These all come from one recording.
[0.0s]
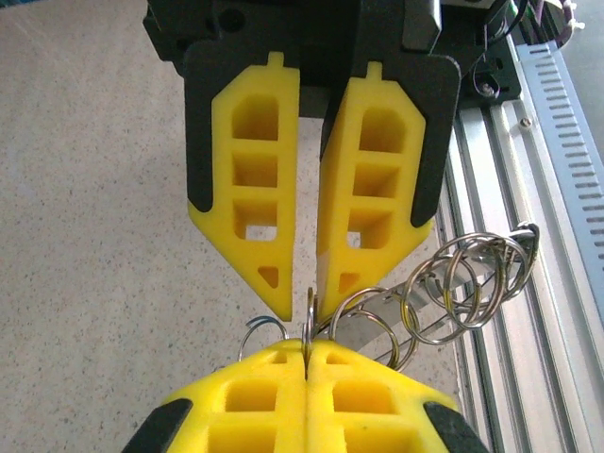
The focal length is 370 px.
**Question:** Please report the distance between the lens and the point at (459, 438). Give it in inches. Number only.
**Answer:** 2.1

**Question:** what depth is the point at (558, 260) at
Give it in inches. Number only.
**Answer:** 12.1

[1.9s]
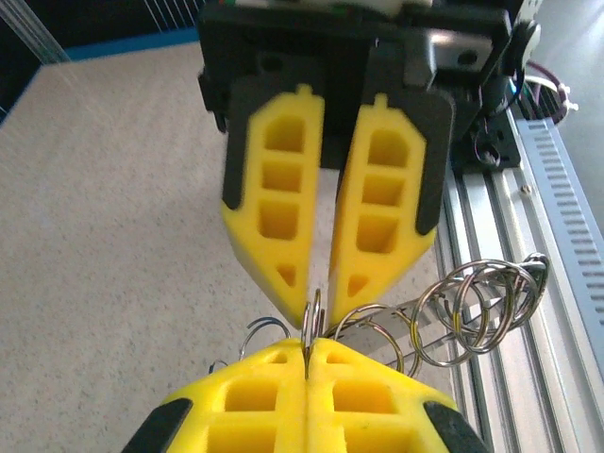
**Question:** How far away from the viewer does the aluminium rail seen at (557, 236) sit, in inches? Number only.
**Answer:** 13.8

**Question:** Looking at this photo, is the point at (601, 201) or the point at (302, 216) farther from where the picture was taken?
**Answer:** point at (601, 201)

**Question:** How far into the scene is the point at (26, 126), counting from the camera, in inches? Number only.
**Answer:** 24.7

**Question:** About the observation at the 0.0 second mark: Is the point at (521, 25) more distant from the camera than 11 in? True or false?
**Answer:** true

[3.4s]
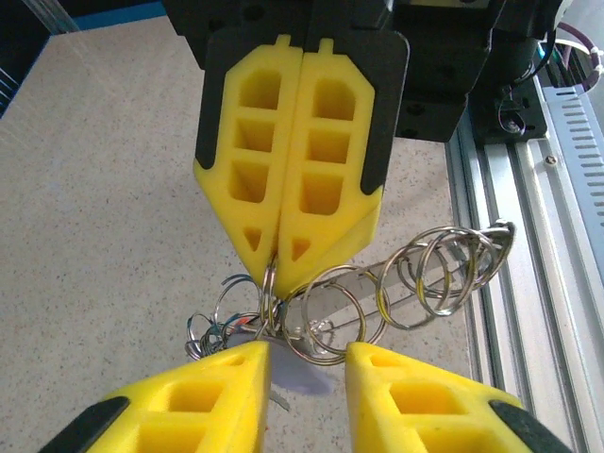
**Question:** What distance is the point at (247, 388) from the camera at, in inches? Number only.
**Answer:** 2.7

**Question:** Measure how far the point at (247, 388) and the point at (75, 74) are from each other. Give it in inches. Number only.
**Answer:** 29.5

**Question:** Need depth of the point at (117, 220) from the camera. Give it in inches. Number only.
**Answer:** 18.0

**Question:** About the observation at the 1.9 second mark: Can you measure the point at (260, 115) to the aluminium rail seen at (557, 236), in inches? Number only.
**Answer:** 14.2

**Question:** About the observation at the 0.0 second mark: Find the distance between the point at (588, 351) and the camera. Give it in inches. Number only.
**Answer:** 11.0

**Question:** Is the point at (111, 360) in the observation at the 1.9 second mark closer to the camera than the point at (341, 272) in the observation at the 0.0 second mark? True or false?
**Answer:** false

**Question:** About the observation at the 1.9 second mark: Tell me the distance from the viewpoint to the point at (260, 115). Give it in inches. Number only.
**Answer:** 3.9

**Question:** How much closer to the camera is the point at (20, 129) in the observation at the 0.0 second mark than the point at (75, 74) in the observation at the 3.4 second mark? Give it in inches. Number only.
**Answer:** 4.8

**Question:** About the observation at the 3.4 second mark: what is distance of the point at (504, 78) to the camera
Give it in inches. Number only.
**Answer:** 15.4

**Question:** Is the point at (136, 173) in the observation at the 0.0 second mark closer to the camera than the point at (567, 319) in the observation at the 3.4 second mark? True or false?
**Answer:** false

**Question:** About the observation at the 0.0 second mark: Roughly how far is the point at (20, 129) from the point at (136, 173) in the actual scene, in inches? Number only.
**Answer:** 8.9

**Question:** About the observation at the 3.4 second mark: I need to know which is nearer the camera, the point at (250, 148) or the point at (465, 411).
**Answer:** point at (465, 411)

